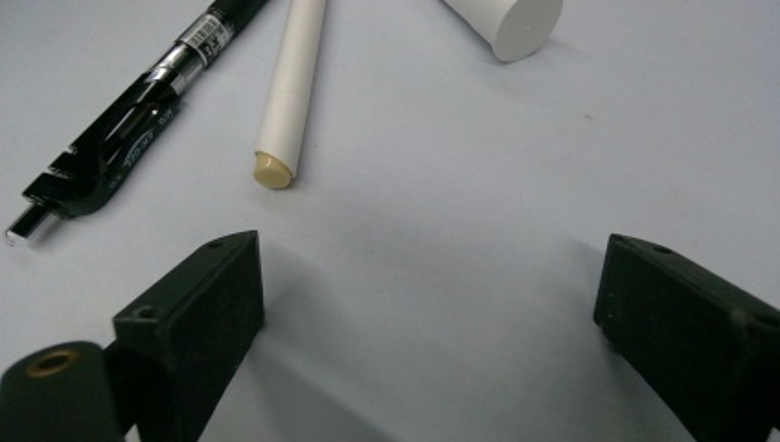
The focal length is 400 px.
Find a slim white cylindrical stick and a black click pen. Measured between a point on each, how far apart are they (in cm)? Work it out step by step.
Slim white cylindrical stick: at (293, 87), depth ≈ 12.4 cm
Black click pen: at (129, 120), depth ≈ 12.0 cm
Difference across the image ≈ 5.0 cm
Depth difference = 12.4 - 12.0 = 0.4 cm
Straight-line distance = sqrt(difference across the image^2 + depth difference^2) = sqrt(5.0^2 + 0.4^2) = 5.0 cm
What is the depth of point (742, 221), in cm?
11.3
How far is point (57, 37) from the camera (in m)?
0.152
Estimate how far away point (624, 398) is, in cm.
9.1
